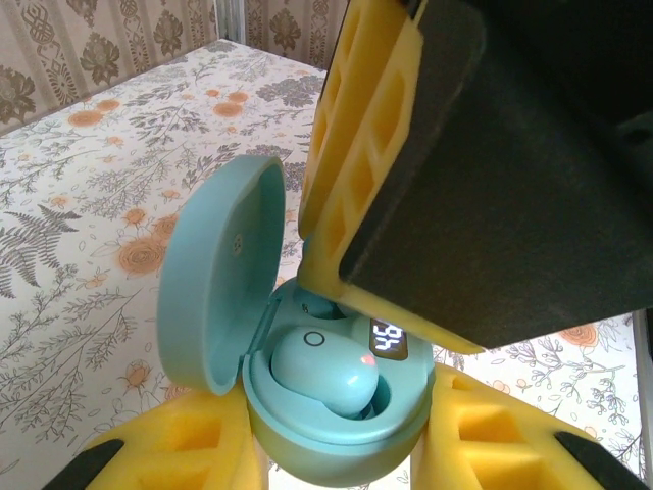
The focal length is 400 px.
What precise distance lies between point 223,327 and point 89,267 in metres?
0.33

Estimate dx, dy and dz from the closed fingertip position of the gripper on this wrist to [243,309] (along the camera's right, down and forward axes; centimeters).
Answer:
(-2.2, -1.9, 0.0)

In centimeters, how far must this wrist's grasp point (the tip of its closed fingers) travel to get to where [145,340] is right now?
26.1

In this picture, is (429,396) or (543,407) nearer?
(429,396)

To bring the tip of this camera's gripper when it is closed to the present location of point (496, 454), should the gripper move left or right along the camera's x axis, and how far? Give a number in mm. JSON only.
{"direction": "right", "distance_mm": 23}

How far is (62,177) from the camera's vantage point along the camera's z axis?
42.8 cm

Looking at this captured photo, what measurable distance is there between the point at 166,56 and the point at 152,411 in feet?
2.49

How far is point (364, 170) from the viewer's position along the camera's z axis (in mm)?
63

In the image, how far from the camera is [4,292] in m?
0.32

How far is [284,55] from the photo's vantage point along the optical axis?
0.79 meters

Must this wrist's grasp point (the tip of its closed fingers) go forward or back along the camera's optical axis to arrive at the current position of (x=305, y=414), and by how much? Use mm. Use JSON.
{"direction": "back", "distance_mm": 24}

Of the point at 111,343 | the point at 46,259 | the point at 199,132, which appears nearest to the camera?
the point at 111,343

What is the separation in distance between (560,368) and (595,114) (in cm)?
35.3

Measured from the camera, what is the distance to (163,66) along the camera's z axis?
63.7 cm

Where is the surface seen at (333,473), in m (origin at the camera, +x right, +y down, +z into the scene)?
(0.001, 0.039, 0.068)

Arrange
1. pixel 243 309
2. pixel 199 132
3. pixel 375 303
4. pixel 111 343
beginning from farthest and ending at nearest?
pixel 199 132 → pixel 111 343 → pixel 243 309 → pixel 375 303

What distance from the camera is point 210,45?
2.346 feet

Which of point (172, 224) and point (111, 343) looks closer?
point (111, 343)

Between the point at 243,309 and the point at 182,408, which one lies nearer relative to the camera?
the point at 182,408

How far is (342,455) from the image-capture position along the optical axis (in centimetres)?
6.6

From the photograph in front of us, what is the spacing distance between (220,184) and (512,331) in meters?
0.06

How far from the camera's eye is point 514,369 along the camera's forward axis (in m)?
0.32

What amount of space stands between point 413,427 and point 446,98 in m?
0.06

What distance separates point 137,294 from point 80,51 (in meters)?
0.42

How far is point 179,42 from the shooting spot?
703mm

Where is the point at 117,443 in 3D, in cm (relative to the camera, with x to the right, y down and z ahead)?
(-3.3, 3.1, 6.2)

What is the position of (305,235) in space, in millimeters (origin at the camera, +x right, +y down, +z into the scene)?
(-6, -3, 105)
